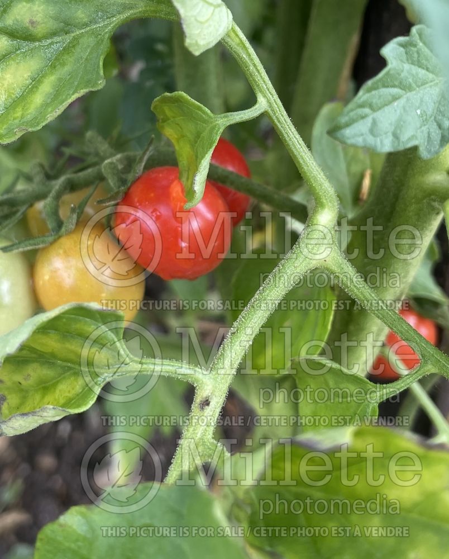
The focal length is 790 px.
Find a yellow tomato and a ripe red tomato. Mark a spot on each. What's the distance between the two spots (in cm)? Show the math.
Yellow tomato: pixel (88, 273), depth ~ 20.3 cm
Ripe red tomato: pixel (172, 226), depth ~ 20.1 cm
Offset across the image ~ 2.5 cm
Depth offset = 20.3 - 20.1 = 0.2 cm
Total distance = sqrt(offset across the image**2 + depth offset**2) = sqrt(2.5**2 + 0.2**2) = 2.5 cm
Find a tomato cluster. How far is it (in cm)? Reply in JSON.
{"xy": [129, 246], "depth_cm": 20.5}
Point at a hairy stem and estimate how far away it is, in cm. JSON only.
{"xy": [235, 356], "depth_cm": 16.6}
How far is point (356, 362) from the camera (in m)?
0.207
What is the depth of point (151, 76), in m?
0.297
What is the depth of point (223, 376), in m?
0.165
